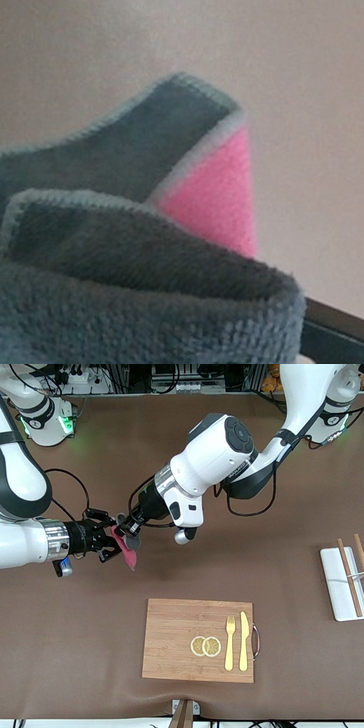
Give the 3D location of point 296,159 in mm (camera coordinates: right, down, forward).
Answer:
(105, -21, 575)

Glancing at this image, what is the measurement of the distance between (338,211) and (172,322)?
0.52m

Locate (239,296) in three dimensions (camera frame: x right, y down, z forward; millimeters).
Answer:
(14, 28, 153)

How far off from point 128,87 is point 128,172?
0.991 feet

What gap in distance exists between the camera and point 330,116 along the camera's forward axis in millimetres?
560

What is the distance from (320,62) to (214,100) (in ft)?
1.18

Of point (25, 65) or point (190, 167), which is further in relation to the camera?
point (25, 65)

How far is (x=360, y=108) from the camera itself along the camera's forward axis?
0.57 m

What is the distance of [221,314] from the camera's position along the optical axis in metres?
0.15

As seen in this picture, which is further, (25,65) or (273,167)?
(273,167)

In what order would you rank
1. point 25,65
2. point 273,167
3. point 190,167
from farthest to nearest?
point 273,167 > point 25,65 > point 190,167

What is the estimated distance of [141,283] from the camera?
16.0cm

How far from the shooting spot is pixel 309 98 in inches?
21.28

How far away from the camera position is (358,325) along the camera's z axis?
0.765 ft

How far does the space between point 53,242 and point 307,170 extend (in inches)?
17.50

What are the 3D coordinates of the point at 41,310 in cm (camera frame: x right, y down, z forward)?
(-3.3, 3.1, 15.5)

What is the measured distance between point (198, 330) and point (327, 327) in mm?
92

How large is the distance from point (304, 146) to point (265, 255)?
0.13m

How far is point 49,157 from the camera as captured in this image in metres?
0.19

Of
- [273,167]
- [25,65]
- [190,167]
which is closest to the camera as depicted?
[190,167]

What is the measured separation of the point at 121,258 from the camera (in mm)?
162

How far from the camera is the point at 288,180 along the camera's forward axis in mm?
587
